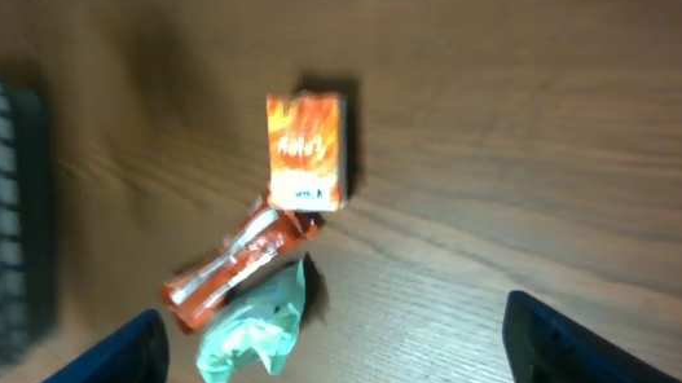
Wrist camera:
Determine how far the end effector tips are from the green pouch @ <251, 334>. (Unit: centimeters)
My estimate: 21.5 centimeters.
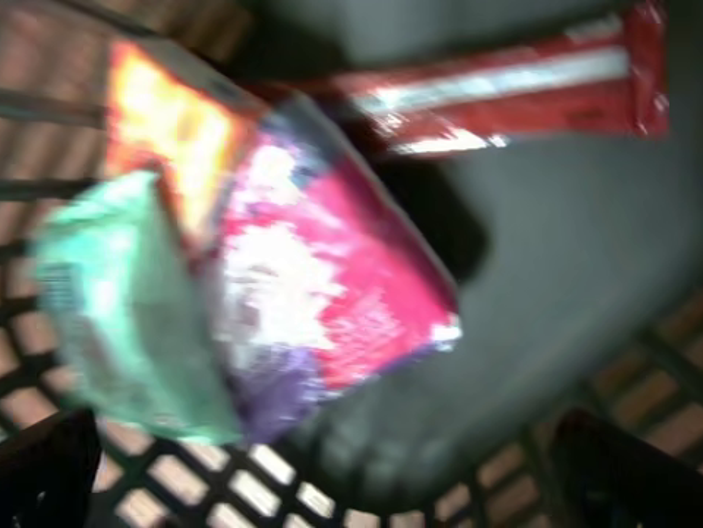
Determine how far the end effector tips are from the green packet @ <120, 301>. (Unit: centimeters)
My estimate: 11.0 centimeters.
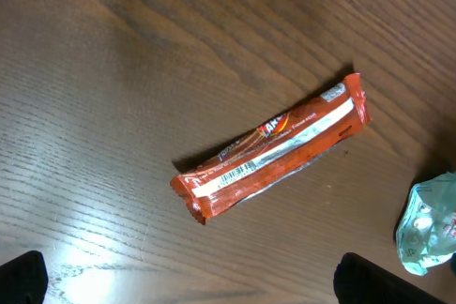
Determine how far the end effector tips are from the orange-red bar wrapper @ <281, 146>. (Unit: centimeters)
My estimate: 17.3 centimeters.
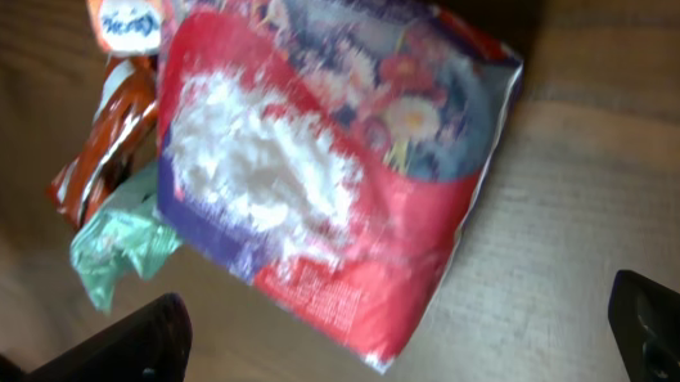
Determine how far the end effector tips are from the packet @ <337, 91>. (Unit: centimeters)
My estimate: 6.5 centimeters.
